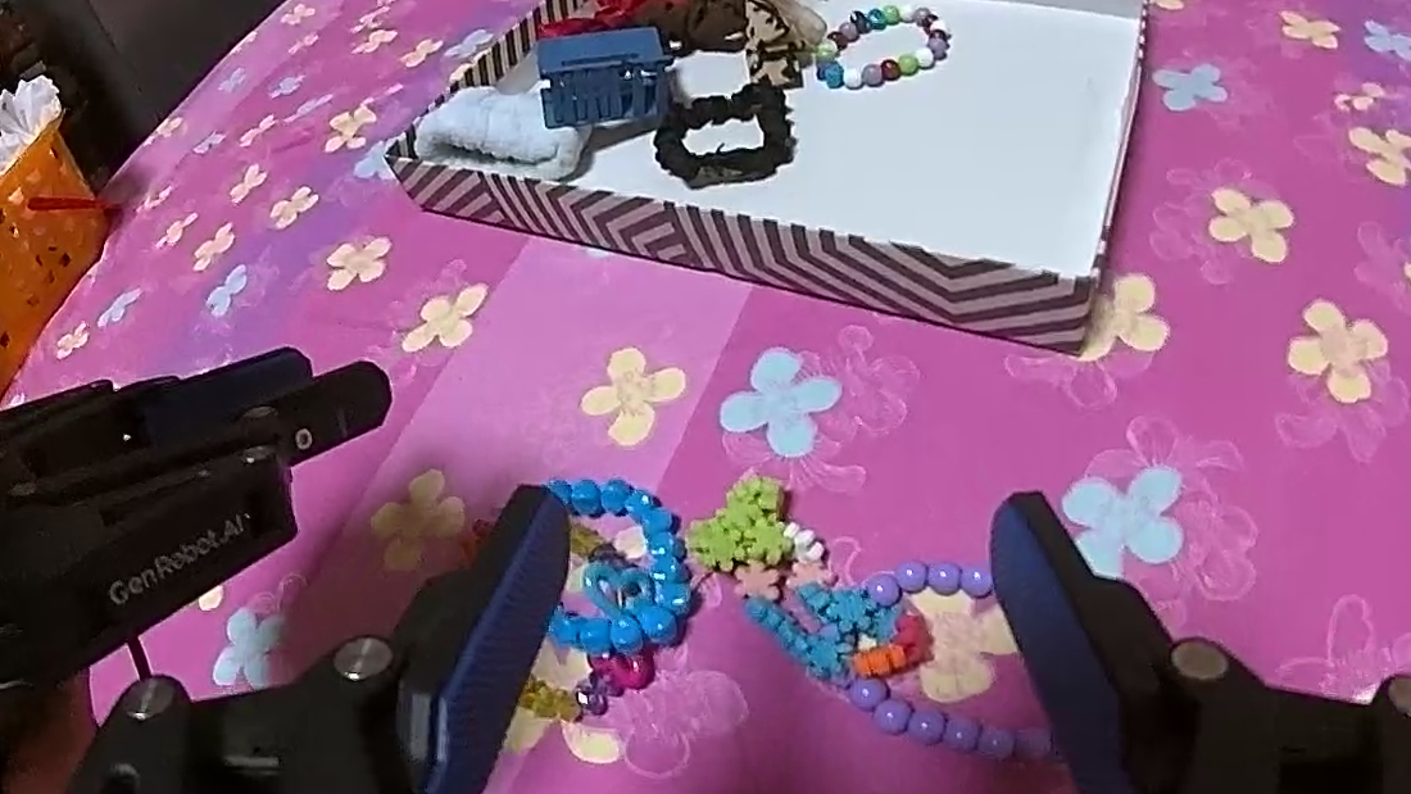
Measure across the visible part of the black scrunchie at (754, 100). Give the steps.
Real span ≈ 6.2 cm
Edge pixels: (655, 154), (789, 123)
Span in pixels = sqrt((789 - 655)^2 + (154 - 123)^2) = 138 px
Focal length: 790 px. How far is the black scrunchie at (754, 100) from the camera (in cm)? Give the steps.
Depth = focal length * real span / span in pixels = 790 * 6.2 / 138 = 35.5 cm
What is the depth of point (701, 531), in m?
0.211
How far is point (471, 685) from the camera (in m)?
0.076
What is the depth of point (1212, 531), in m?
0.190
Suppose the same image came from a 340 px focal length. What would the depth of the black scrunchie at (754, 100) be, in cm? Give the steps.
Depth = focal length * real span / span in pixels = 340 * 6.2 / 138 = 15.3 cm
